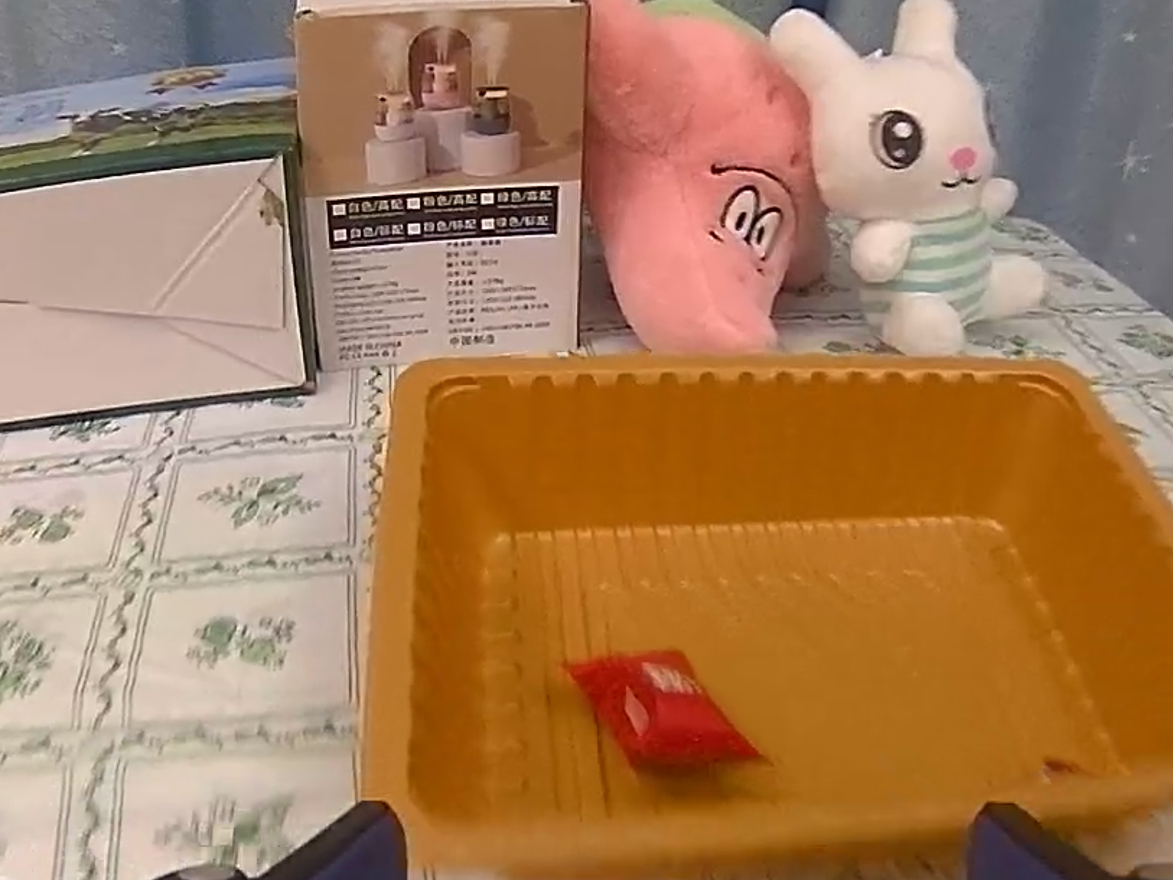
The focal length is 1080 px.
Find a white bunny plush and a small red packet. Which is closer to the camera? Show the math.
White bunny plush: pixel (899, 119), depth ≈ 48.2 cm
Small red packet: pixel (649, 697), depth ≈ 31.9 cm
Depths: 31.9 < 48.2
Answer: small red packet
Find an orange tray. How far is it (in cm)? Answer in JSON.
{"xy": [931, 580], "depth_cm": 41.3}
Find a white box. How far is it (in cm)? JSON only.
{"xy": [442, 80], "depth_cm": 43.3}
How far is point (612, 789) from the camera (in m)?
0.325
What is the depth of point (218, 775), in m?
0.316
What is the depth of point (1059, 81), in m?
0.718
